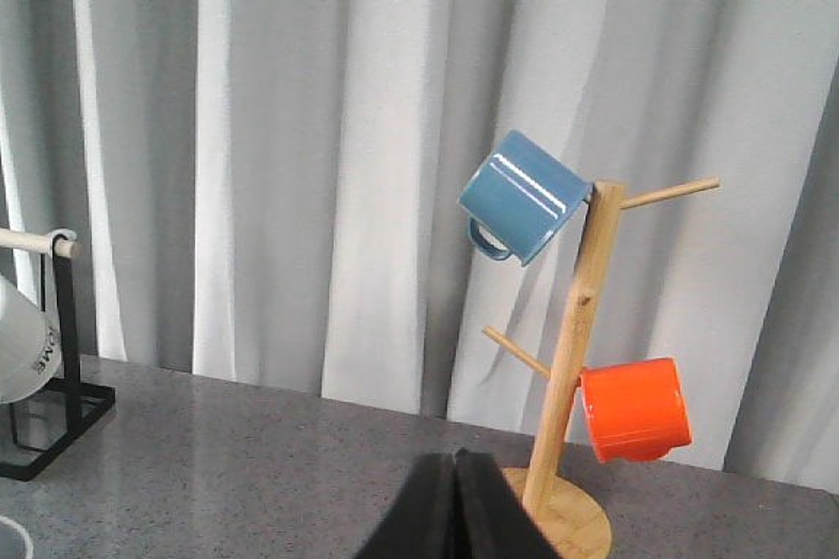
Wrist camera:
Tell me if the cup at [522, 192] would slide into a 1.1 in opening without touching the sides. Return a boolean. false
